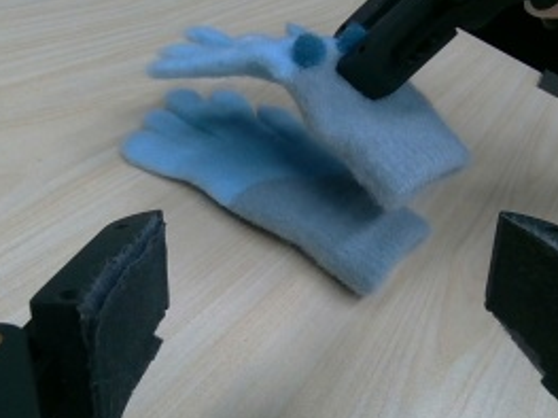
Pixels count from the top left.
which of the spot at pixel (514, 402) and the spot at pixel (554, 202) does the camera see from farther away
=> the spot at pixel (554, 202)
20 centimeters: is the spot at pixel (18, 20) farther than that from the camera?
=> yes
How distant is the spot at pixel (406, 122) from the spot at pixel (323, 283)? Answer in cm. Roughly is fine.
=> 7 centimeters
The spot at pixel (323, 283) is how far from the camera? Answer in cm. Roughly is fine.
=> 18 centimeters
